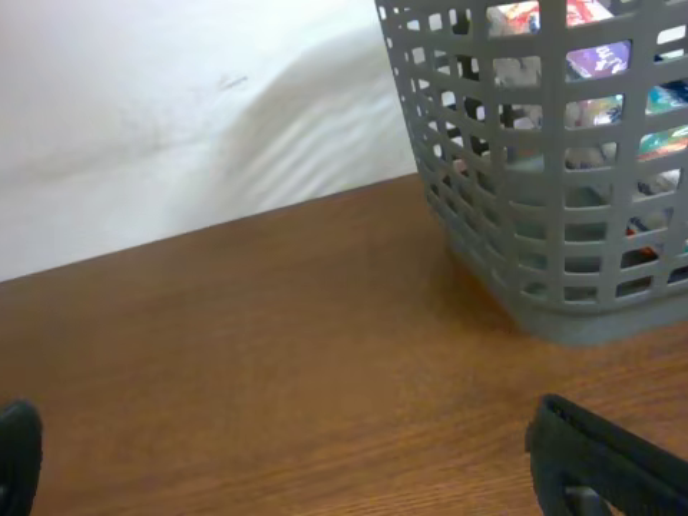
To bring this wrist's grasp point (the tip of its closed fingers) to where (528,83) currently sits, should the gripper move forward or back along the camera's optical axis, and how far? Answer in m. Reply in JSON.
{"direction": "forward", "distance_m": 0.137}

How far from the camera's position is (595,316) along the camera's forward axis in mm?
309

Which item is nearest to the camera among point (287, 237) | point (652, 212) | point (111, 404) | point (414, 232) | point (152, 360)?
point (652, 212)

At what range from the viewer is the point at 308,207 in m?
0.608

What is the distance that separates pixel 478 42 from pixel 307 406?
245mm

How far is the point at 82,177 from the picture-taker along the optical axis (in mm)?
566

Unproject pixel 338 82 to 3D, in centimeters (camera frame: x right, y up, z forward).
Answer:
(-0.7, 21.1, 56.0)

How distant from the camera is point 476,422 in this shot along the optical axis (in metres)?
0.289

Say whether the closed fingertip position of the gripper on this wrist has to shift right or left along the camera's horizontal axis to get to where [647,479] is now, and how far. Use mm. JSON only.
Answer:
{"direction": "right", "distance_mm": 53}

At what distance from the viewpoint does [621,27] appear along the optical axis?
198mm

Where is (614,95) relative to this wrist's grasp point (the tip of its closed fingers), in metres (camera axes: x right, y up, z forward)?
(0.130, 0.107, 0.123)

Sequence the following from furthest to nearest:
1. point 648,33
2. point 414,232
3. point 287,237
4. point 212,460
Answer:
1. point 287,237
2. point 414,232
3. point 212,460
4. point 648,33

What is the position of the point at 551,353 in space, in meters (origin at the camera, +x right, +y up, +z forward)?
(0.138, -0.064, 0.324)

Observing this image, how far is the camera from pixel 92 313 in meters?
0.490

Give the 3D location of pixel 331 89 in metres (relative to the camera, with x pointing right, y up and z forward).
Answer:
(-0.016, 0.203, 0.563)

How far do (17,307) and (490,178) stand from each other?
1.838ft

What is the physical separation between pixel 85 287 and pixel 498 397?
0.488 metres

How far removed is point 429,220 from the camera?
51.2cm

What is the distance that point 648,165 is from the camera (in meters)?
0.239

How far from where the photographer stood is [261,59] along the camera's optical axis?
535 mm

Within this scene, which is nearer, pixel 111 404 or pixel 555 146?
pixel 555 146

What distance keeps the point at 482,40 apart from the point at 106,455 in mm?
352

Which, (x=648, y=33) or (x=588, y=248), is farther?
(x=588, y=248)

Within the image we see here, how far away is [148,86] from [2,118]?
0.182 metres

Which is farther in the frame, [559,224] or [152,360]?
[152,360]

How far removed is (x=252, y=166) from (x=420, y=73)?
1.038 ft

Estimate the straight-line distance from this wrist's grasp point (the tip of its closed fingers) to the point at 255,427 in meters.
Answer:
0.241
